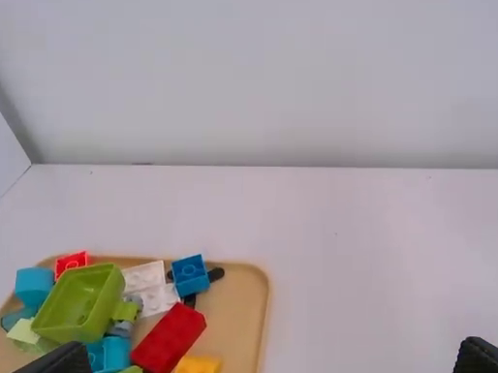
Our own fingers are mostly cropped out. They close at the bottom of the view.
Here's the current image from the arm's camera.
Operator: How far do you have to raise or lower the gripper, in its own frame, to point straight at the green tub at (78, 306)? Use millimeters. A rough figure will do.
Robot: For the arm to point straight at the green tub at (78, 306), its up/down shift in the gripper's frame is 153mm down.
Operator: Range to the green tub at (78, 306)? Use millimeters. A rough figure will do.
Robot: Seen from the camera, the green tub lies at a depth of 353mm.
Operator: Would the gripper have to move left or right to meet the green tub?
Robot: With respect to the fingers, the green tub is located on the left.
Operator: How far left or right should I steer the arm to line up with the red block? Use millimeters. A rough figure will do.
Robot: The sideways correction needed to align the end effector with the red block is 89mm left.
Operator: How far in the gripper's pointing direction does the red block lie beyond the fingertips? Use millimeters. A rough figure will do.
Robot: The approach-axis offset between the TCP and the red block is 177mm.
